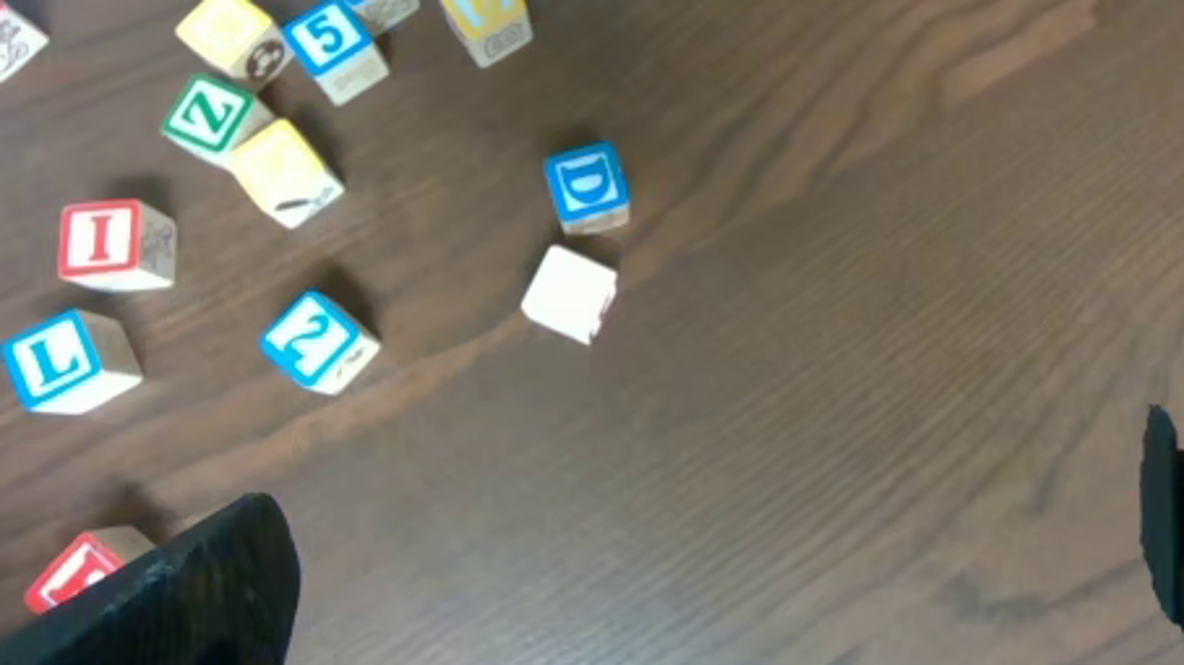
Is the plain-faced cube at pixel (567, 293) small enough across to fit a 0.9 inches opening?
nope

